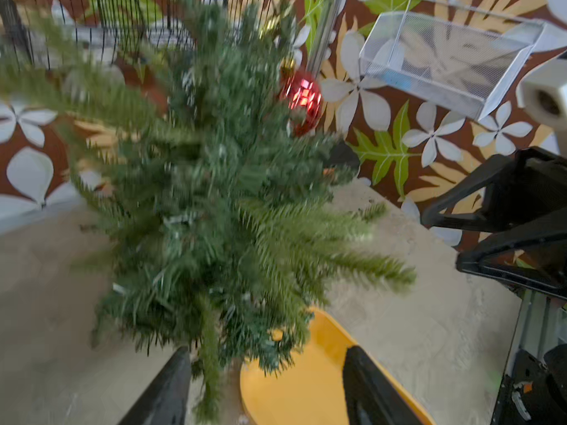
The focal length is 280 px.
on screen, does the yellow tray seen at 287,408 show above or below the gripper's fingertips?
Below.
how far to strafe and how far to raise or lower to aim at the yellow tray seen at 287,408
Right by 0.023 m / down by 0.304 m.
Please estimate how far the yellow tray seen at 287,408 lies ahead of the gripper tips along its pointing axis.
0.155 m.
